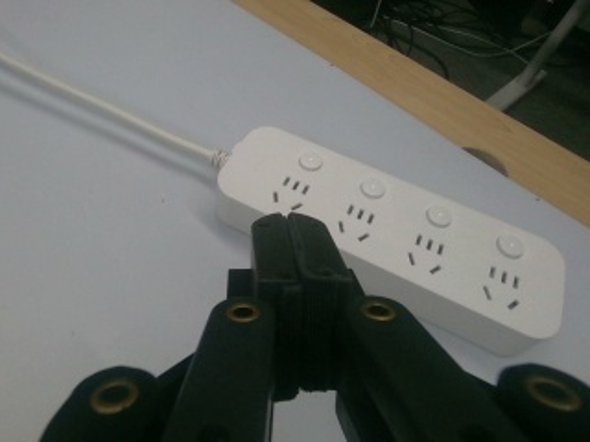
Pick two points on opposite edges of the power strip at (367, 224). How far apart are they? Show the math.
Physical size ≈ 19.9 cm
Edge pixels: (229, 160), (562, 316)
Size in the image = sqrt((562 - 229)^2 + (316 - 160)^2) = 368 px
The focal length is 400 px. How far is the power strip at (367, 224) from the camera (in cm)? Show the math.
Distance = focal length * physical size / size in the image = 400 * 19.9 / 368 = 21.6 cm
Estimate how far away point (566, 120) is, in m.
1.36
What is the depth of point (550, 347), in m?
0.23
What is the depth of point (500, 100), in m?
1.37
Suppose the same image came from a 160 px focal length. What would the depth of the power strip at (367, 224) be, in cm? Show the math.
Distance = focal length * physical size / size in the image = 160 * 19.9 / 368 = 8.7 cm
